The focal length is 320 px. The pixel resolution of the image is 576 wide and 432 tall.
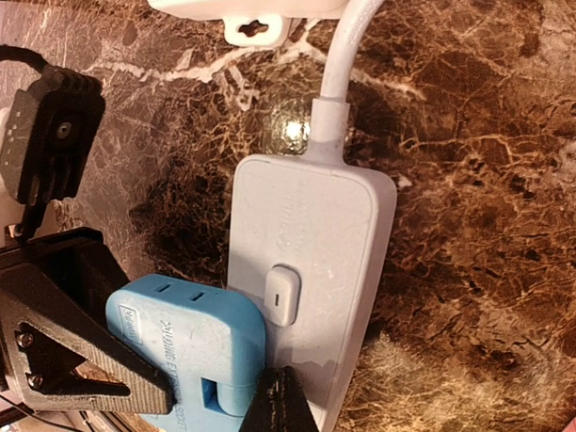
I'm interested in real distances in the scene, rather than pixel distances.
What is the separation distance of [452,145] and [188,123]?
109mm

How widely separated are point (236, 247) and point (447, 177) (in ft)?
0.218

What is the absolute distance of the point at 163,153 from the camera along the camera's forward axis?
150 millimetres

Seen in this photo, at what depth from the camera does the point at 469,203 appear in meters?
0.084

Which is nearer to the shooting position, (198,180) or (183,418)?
(183,418)

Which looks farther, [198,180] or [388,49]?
[198,180]

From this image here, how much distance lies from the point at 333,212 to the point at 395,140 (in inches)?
1.34

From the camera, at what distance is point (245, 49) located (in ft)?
0.373

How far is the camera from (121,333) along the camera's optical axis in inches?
3.81

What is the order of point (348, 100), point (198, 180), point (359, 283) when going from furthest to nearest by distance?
point (198, 180) > point (348, 100) > point (359, 283)

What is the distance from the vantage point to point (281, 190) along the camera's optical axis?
8.4 cm

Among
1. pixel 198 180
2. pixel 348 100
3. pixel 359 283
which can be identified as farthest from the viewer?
pixel 198 180

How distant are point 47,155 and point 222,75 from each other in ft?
0.253

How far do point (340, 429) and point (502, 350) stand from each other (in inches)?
3.20

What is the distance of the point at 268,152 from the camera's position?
11.7 centimetres

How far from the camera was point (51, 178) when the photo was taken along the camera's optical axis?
0.341ft

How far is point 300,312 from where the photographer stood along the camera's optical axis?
0.289ft

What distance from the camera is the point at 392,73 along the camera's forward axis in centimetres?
8.8

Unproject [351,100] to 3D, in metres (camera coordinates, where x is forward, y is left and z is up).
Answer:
(0.097, -0.020, 0.037)

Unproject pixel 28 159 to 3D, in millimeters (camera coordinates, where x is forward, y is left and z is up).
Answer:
(89, 93, 20)

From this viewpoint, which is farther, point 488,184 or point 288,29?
point 288,29

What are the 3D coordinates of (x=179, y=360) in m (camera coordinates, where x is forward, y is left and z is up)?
(0.092, 0.034, -0.046)

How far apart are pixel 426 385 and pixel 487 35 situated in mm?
116
